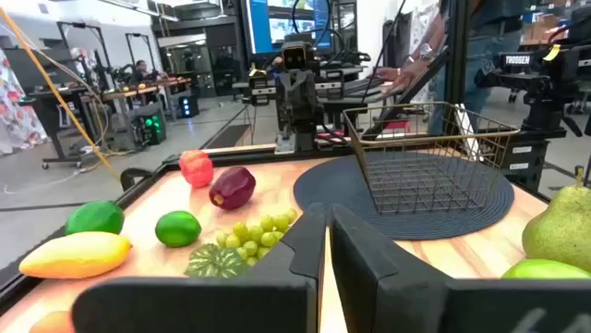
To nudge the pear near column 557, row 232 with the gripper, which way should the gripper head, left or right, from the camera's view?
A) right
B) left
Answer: A) right
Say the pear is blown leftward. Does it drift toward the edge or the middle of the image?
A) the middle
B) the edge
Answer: A) the middle
